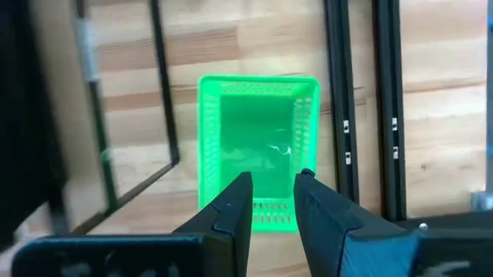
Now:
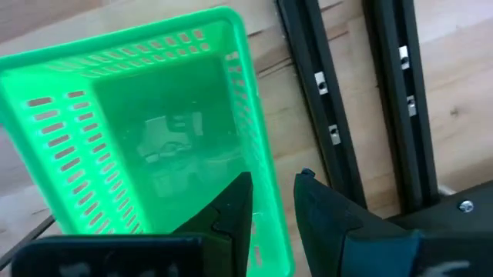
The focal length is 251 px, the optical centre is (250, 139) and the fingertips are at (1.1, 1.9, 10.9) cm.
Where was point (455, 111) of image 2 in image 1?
[424, 166]
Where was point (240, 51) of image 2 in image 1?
[314, 97]
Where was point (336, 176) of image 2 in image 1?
[344, 186]
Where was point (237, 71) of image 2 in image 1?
[306, 107]
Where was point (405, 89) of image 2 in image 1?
[393, 142]
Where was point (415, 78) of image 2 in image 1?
[399, 137]
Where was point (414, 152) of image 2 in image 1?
[394, 184]
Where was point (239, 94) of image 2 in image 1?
[302, 120]
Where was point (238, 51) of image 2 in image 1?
[312, 98]
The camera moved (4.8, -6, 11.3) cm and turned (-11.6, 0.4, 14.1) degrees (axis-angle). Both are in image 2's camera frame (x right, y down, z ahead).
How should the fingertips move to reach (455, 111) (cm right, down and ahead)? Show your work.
Same point in image 1: (424, 166)
Lens distortion: small
With the camera's turn undone = (424, 166) rotated by (11.6, -0.4, -14.1) degrees = (419, 72)
Parallax in y = 72 - 111 = -39 px
Pixels from centre = 72 - 139 = -67 px
Depth = (focal length · move down - pixels from centre · move ahead) / parallax = (251 · (-6) - (-67) · 11.3) / (-39) = (-1506 - (-757.1)) / (-39) = -748.9 / (-39) = 19.2 cm
Right of the camera ≈ 15.9 cm
Down from the camera ≈ -2.1 cm
Offset = (right, down, depth) - fingertips = (15.9, -2.1, 19.2) - (1.1, 1.9, 10.9) = (14.8, -4.0, 8.3) cm
Would closing now pinch that exact spot? no
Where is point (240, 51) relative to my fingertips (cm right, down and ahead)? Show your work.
Same point in image 1: (314, 97)
Lens distortion: small
With the camera's turn undone = (314, 97) rotated by (11.6, -0.4, -14.1) degrees = (297, 27)
Parallax in x = 297 - 240 = 57 px
Pixels from centre = 297 - 250 = 47 px
Depth = (focal length · move right - pixels from centre · move ahead) / parallax = (251 · 4.8 - 47 · 11.3) / 57 = (1204.8 - 531.1) / 57 = 673.7 / 57 = 11.8 cm
Right of the camera = (x - centre x) · depth / focal length = (240 - 250) · 11.8 / 251 = -0.5 cm
Down from the camera = (y - centre y) · depth / focal length = (51 - 139) · 11.8 / 251 = -4.1 cm
Offset = (right, down, depth) - fingertips = (-0.5, -4.1, 11.8) - (1.1, 1.9, 10.9) = (-1.6, -6.0, 0.9) cm
Would closing now pinch that exact spot? no
